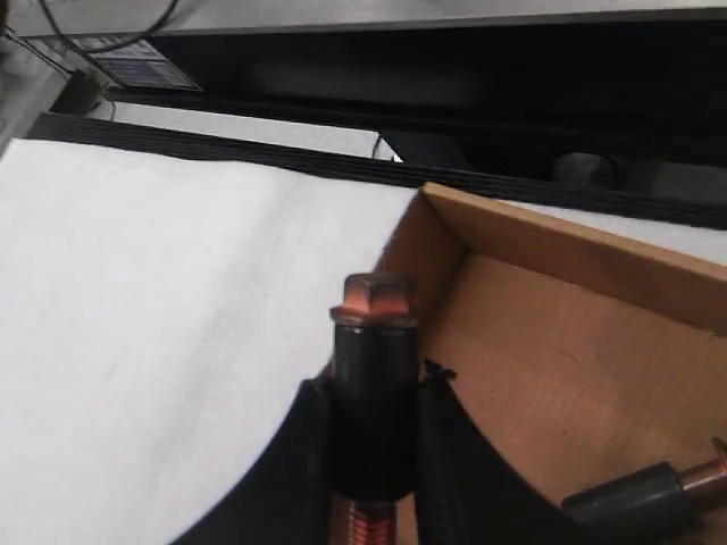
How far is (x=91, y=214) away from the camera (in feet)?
1.468

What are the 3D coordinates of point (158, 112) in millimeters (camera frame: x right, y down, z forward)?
(-192, -122, 503)

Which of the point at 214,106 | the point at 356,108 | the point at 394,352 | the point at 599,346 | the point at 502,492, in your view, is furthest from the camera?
the point at 214,106

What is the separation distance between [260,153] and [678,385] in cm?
28.9

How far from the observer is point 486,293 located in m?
0.250

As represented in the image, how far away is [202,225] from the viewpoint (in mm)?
372

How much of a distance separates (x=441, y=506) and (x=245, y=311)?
25.8cm

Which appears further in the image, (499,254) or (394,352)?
(499,254)

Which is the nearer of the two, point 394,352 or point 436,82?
point 394,352

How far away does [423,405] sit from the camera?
0.101 meters

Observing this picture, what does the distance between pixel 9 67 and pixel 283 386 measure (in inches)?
92.22

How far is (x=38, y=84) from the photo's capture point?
75.27 inches

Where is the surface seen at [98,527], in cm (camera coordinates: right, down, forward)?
(-14.6, 14.9, 30.0)

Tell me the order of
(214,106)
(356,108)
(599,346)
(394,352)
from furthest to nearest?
(214,106) > (356,108) > (599,346) > (394,352)

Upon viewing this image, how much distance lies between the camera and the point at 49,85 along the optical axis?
73.69 inches

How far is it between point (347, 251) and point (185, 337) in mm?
115

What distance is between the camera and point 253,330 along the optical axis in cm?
30.8

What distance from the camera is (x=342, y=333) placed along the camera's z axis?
107 mm

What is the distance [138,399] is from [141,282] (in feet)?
0.275

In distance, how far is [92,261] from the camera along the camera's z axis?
0.416 metres

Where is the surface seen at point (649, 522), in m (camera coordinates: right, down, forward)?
(0.088, 0.087, 0.178)

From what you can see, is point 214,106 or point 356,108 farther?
point 214,106

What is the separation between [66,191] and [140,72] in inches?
4.76
